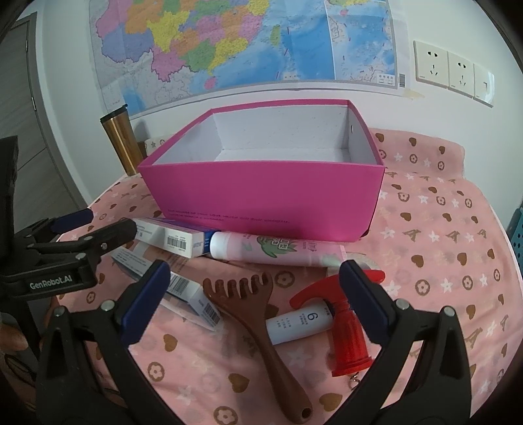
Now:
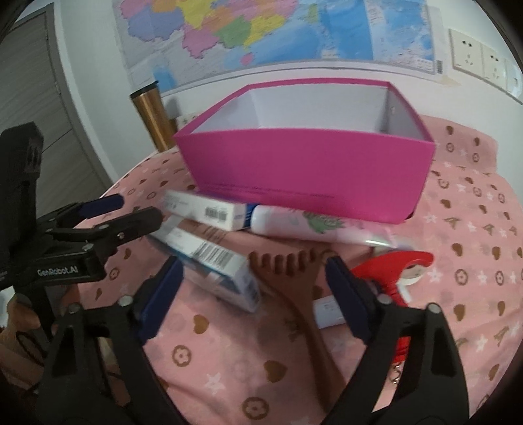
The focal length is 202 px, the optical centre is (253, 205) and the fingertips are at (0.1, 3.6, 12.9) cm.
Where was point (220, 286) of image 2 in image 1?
[182, 308]
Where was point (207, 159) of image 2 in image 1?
[168, 190]
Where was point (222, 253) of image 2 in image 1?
[180, 280]
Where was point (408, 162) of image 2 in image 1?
[357, 186]
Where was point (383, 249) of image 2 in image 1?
[335, 269]
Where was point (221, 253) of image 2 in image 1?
[179, 280]
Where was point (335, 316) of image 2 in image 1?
[290, 332]
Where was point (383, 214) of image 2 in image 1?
[337, 234]
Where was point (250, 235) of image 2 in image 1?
[209, 261]
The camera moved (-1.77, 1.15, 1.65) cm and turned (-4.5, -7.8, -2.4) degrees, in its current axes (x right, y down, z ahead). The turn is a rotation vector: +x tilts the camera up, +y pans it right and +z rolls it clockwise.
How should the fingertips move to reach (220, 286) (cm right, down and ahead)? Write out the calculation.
In image 1: (182, 308)
Lens distortion: too large to triangulate
Depth by eye ≈ 14.4 cm
Right of the camera ≈ -2.5 cm
Down from the camera ≈ 6.2 cm
From the fingertips = (right, down, depth) − fingertips = (-2.5, 6.2, 14.4) − (0.1, 3.6, 12.9) = (-2.6, 2.6, 1.5) cm
Between the fingers? no
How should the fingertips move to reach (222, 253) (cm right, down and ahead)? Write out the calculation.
In image 1: (180, 280)
Lens distortion: too large to triangulate
Depth by eye ≈ 13.4 cm
Right of the camera = (x − centre x) × depth ÷ focal length = (222 − 253) × 13.4 ÷ 202 = -2.1 cm
Down from the camera = (y − centre y) × depth ÷ focal length = (253 − 205) × 13.4 ÷ 202 = 3.2 cm
From the fingertips = (right, down, depth) − fingertips = (-2.1, 3.2, 13.4) − (0.1, 3.6, 12.9) = (-2.2, -0.4, 0.5) cm
Between the fingers? maybe
